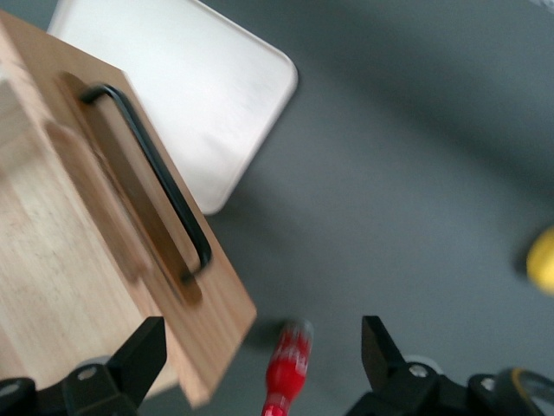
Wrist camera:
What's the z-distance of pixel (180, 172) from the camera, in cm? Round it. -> About 53 centimeters from the camera.
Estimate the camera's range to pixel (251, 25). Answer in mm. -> I'd estimate 481 millimeters.
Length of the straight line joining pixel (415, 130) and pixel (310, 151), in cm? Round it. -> They're about 15 centimeters apart.
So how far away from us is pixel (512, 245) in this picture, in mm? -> Roughly 464 millimeters.
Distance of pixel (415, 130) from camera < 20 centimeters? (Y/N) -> N
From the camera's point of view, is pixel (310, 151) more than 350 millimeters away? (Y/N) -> Y
